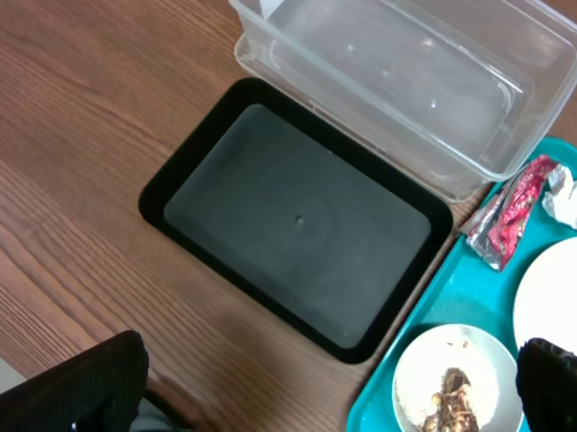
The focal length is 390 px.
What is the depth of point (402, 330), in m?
0.388
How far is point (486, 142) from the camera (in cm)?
44.7
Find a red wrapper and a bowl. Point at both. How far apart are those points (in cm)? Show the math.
Red wrapper: pixel (494, 228), depth ≈ 39.9 cm
Bowl: pixel (454, 346), depth ≈ 38.4 cm
Gap across the image ≈ 12.4 cm
Depth gap = 39.9 - 38.4 = 1.5 cm
Distance = √(gap across the image² + depth gap²) = √(12.4² + 1.5²) = 12.5 cm
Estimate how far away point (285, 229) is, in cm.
41.2
